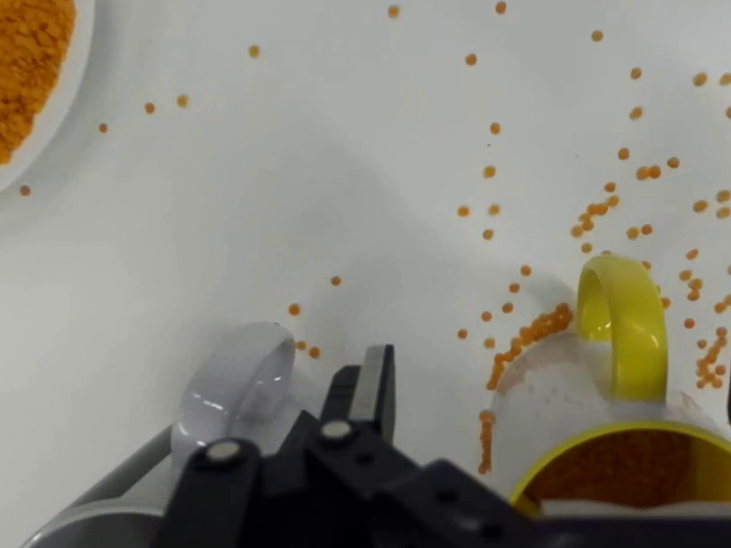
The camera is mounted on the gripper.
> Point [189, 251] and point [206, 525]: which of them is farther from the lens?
point [189, 251]
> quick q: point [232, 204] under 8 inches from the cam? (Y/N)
N
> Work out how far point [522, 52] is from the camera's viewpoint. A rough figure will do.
9 inches
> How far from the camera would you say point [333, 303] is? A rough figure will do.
10 inches
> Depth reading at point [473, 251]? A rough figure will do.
10 inches
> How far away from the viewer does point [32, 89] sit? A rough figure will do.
10 inches
